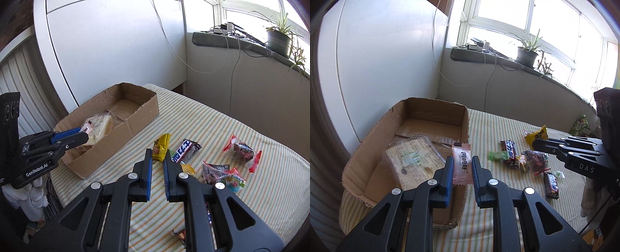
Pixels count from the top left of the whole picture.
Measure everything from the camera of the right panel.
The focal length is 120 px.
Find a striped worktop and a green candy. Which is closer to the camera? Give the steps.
Striped worktop: at (484, 123), depth ≈ 34.7 cm
Green candy: at (497, 155), depth ≈ 24.8 cm
Comparison: 24.8 < 34.7
Answer: green candy
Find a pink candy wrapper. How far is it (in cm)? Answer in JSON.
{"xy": [462, 163], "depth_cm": 11.9}
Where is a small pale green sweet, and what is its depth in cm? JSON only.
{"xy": [559, 174], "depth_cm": 21.7}
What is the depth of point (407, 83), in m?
0.338
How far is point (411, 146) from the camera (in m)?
0.186
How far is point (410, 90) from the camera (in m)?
0.373
